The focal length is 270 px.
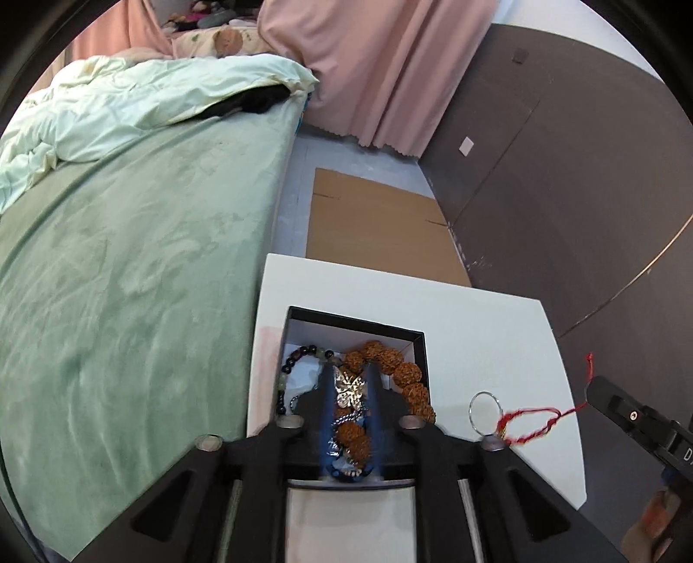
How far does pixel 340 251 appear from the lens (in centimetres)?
92.5

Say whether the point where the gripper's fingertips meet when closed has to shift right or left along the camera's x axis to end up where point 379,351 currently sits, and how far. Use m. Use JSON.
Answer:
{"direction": "right", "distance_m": 0.023}

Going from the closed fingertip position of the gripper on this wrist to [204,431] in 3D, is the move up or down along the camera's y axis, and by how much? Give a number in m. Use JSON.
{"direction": "down", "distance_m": 0.063}

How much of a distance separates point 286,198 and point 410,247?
0.55 metres

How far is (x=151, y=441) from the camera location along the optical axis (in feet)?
0.46

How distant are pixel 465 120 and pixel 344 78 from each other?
67.8 centimetres

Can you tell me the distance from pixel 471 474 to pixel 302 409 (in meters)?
0.06

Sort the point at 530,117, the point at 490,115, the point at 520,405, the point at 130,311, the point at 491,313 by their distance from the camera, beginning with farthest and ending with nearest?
the point at 490,115
the point at 530,117
the point at 491,313
the point at 520,405
the point at 130,311

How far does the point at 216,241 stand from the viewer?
25.9 cm

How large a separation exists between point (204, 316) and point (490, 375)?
306 mm

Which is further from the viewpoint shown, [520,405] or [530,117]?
[530,117]

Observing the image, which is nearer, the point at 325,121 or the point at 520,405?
the point at 520,405

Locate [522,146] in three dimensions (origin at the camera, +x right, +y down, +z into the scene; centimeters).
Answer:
(68.4, -60.8, 74.8)

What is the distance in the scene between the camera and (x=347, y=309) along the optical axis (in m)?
0.26

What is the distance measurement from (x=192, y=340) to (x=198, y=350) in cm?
1.1

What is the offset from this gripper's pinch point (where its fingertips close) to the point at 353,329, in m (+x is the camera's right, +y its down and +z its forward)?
(0.004, -0.014, 0.064)

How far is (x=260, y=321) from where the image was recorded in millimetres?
226

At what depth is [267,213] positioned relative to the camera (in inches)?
12.85

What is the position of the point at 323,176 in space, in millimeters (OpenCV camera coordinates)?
(-119, -596, 1174)

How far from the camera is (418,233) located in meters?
1.13

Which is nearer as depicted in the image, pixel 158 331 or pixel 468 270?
pixel 158 331

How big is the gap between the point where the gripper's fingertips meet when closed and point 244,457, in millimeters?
74

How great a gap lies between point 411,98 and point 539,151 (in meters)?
0.82

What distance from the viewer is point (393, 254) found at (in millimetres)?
997

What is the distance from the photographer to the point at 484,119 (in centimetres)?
94.9

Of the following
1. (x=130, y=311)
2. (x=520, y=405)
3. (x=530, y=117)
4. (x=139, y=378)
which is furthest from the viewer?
(x=530, y=117)

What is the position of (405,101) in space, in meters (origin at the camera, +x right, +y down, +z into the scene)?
(0.318, -1.114, 1.162)
